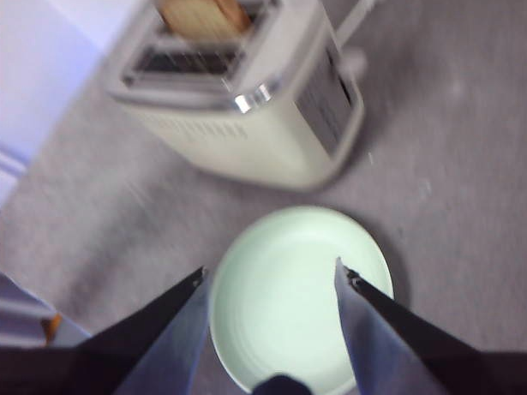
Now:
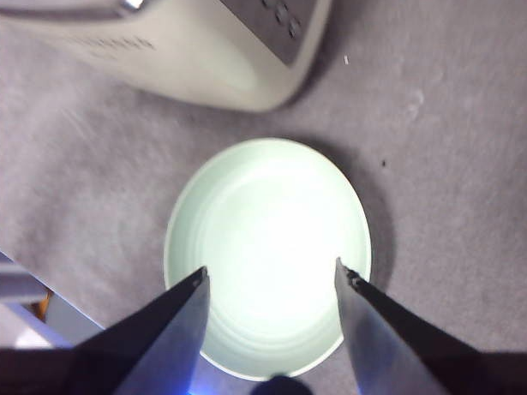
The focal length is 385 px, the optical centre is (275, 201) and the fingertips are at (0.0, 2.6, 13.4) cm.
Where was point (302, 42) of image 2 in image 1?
[340, 141]
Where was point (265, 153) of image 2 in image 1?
[304, 217]
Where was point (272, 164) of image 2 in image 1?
[310, 226]
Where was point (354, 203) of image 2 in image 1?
[377, 256]
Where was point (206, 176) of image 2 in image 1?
[251, 236]
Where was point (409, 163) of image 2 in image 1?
[420, 231]
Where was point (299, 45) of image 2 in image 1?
[338, 144]
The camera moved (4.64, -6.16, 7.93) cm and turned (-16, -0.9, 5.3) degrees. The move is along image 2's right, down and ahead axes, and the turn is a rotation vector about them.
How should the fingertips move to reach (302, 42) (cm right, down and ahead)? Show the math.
Same point in image 1: (340, 141)
Lens distortion: small
With the camera's turn undone = (340, 141) rotated by (16, 0.9, -5.3) degrees = (341, 16)
Disparity in x = 341 - 302 = 39 px
Pixels from centre = 341 - 275 = 66 px
Depth = (focal length · move right - pixels from centre · move ahead) / disparity = (385 · 4.64 - 66 · 7.93) / 39 = (1786.4 - 523.38) / 39 = 1263.02 / 39 = 32.4 cm
Right of the camera = (x - centre x) · depth / focal length = (302 - 275) · 32.4 / 385 = 2.3 cm
Down from the camera = (y - centre y) · depth / focal length = (42 - 201) · 32.4 / 385 = -13.4 cm
Offset = (right, down, depth) - fingertips = (2.3, -13.4, 32.4) - (0.0, 2.6, 13.4) = (2.3, -16.0, 19.0) cm
Between the fingers? no
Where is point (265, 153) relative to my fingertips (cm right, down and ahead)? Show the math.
Same point in image 1: (304, 217)
Lens distortion: small
With the camera's turn undone = (304, 217) rotated by (16, 0.9, -5.3) degrees = (307, 105)
Disparity in y = 105 - 153 = -48 px
Pixels from centre = 105 - 201 = -96 px
Depth = (focal length · move down - pixels from centre · move ahead) / disparity = (385 · (-6.16) - (-96) · 7.93) / (-48) = (-2371.6 - (-761.28)) / (-48) = -1610.32 / (-48) = 33.5 cm
Right of the camera = (x - centre x) · depth / focal length = (265 - 275) · 33.5 / 385 = -0.9 cm
Down from the camera = (y - centre y) · depth / focal length = (153 - 201) · 33.5 / 385 = -4.2 cm
Offset = (right, down, depth) - fingertips = (-0.9, -4.2, 33.5) - (0.0, 2.6, 13.4) = (-0.9, -6.8, 20.1) cm
Between the fingers? no
